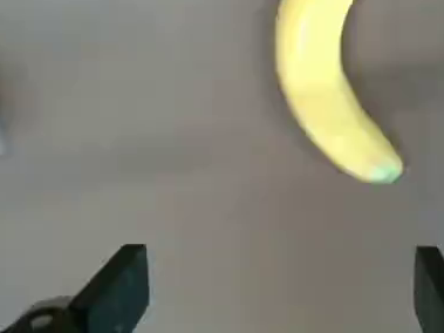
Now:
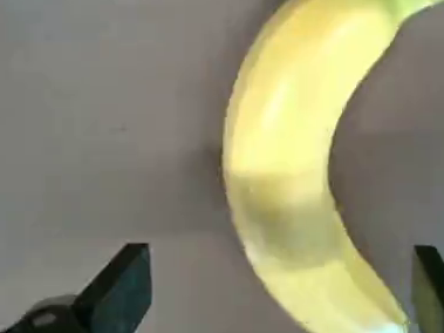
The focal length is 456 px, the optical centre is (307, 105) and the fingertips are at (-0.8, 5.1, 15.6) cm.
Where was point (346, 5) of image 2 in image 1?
out of view
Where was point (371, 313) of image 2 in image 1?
[378, 153]
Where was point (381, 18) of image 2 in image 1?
out of view
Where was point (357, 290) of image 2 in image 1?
[367, 137]
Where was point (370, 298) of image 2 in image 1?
[377, 143]
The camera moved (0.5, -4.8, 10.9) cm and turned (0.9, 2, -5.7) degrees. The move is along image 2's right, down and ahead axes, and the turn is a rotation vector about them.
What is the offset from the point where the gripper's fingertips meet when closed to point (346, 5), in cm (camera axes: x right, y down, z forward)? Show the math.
Match in image 1: out of view, so can't triangulate
Depth ≈ 15.0 cm
Right of the camera = (x − centre x) × depth ÷ focal length = (346 − 307) × 15.0 ÷ 456 = 1.3 cm
Down from the camera = (y − centre y) × depth ÷ focal length = (5 − 105) × 15.0 ÷ 456 = -3.3 cm
Offset = (right, down, depth) − fingertips = (1.3, -3.3, 15.0) − (-0.8, 5.1, 15.6) = (2.1, -8.4, -0.6) cm
If I closed now, would that point be between the fingertips? no
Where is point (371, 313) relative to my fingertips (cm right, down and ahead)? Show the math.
Match in image 1: (378, 153)
Lens distortion: small
Without the rotation = (378, 153) rotated by (-0.9, -2, 5.7) degrees = (356, 166)
Disparity in y = 166 − 313 = -147 px
Pixels from centre = 166 − 105 = 61 px
Depth = (focal length × move down − pixels from centre × move ahead) ÷ disparity = (456 × (-4.8) − 61 × 10.9) ÷ (-147) = (-2188.8 − 664.9) ÷ (-147) = -2853.7 ÷ (-147) = 19.4 cm
Right of the camera = (x − centre x) × depth ÷ focal length = (371 − 307) × 19.4 ÷ 456 = 2.7 cm
Down from the camera = (y − centre y) × depth ÷ focal length = (313 − 105) × 19.4 ÷ 456 = 8.8 cm
Offset = (right, down, depth) − fingertips = (2.7, 8.8, 19.4) − (-0.8, 5.1, 15.6) = (3.5, 3.7, 3.8) cm
If I closed now, would that point be between the fingertips? no
